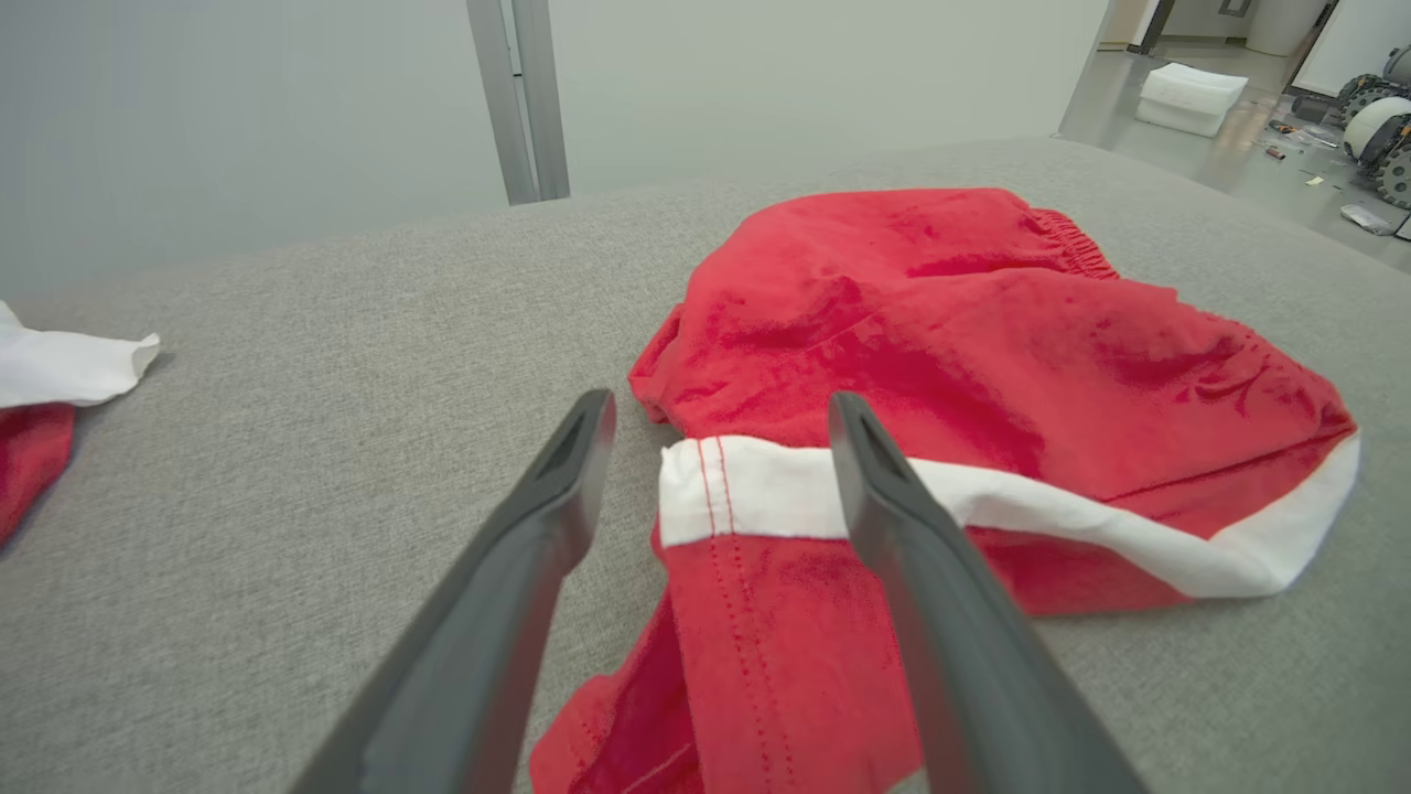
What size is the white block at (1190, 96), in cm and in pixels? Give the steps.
Real size: about 24.5 cm
Endpoints: (1183, 132), (1197, 68)
Size in the image = sqrt((1197 - 1183)^2 + (132 - 68)^2) = 66 px
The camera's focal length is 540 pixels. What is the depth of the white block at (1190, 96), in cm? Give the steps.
Distance = focal length * real size / size in the image = 540 * 24.5 / 66 = 200.5 cm
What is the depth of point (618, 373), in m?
0.226
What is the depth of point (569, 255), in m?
0.302
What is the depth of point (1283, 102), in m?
2.652
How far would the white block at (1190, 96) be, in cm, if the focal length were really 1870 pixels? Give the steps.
Distance = focal length * real size / size in the image = 1870 * 24.5 / 66 = 694.2 cm
